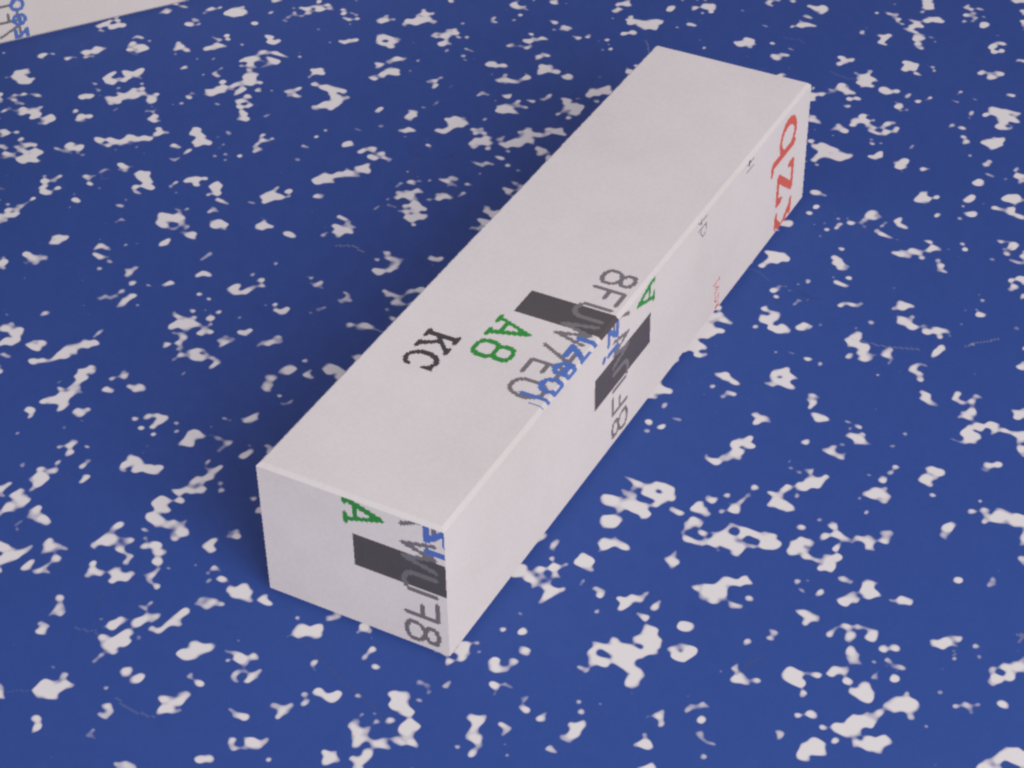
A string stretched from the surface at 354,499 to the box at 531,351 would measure 5.6 cm.
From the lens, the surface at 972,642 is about 42.5 cm away.
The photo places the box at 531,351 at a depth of 44.5 cm.
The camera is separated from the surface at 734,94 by 52.4 cm.
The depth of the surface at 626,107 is 52.0 cm.
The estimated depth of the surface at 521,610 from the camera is 43.4 cm.
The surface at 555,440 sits 44.1 cm from the camera.
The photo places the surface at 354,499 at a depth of 41.0 cm.
